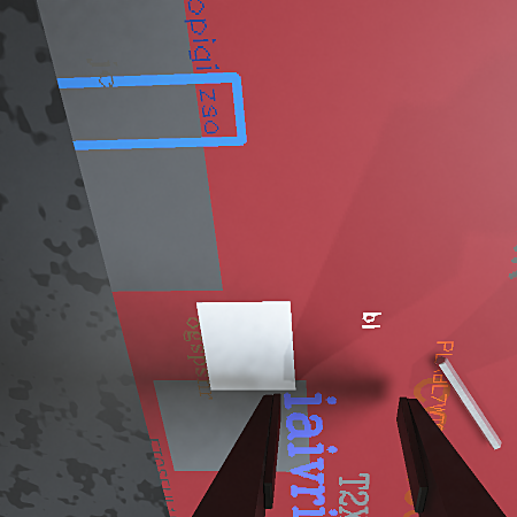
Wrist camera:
- the driver bit at x=468, y=402 sideways correction: right 42 mm
- forward gap from fingertips along the gripper's pointing direction to pixel x=350, y=431: 8 mm
- pixel x=132, y=478 forward offset from the jaw tips along the gripper's pointing direction: 10 mm
- lateral and vertical fingertip move to pixel x=350, y=431: right 5 mm / down 20 mm
